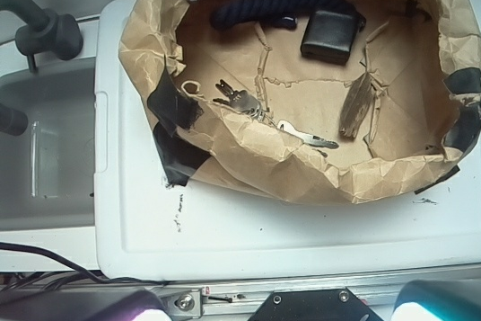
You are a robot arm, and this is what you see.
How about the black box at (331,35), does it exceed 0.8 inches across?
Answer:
yes
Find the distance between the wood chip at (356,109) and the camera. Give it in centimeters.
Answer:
28.3 centimeters
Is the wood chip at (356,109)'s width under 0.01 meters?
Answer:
no
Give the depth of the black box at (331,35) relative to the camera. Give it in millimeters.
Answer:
270 millimeters
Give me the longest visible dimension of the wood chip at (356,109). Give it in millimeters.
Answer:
66 millimeters
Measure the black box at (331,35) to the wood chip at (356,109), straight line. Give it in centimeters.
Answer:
7.2 centimeters
